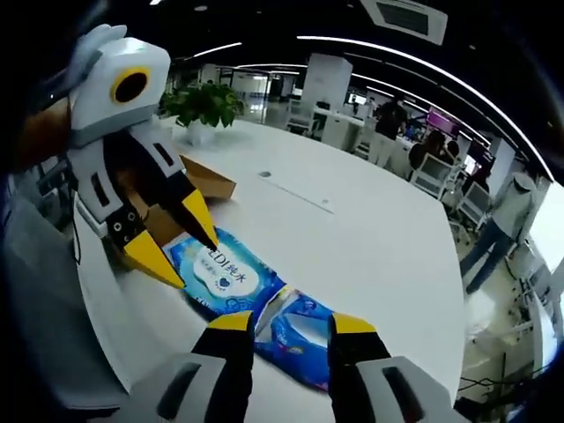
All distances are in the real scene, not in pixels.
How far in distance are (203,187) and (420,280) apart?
1.682 feet

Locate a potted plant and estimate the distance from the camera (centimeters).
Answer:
[203,101], 57.3 centimeters

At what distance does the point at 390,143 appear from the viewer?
219.9 centimetres

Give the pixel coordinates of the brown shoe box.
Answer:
(207,179)

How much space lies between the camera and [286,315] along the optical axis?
0.674ft

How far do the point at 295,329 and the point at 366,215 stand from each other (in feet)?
1.310

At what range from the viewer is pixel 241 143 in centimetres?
79.0

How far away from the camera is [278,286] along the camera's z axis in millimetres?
251

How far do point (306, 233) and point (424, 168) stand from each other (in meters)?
2.333

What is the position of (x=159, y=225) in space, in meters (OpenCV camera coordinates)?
(-0.236, -0.003, 0.276)

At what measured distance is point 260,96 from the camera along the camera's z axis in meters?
4.724

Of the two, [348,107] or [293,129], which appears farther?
[348,107]

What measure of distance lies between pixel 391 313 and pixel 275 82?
637.1cm

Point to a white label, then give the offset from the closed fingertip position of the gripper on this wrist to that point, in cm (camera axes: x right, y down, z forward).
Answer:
[220, 275], offset (-11.1, 1.5, 12.1)

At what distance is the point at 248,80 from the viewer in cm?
457.5

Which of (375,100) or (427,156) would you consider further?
(375,100)

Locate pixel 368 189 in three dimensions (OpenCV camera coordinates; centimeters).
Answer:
(28.7, -13.4, 62.9)

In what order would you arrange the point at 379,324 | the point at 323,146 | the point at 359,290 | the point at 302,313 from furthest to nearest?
1. the point at 323,146
2. the point at 359,290
3. the point at 379,324
4. the point at 302,313

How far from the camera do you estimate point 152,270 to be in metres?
0.089

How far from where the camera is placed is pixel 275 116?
431.9 centimetres
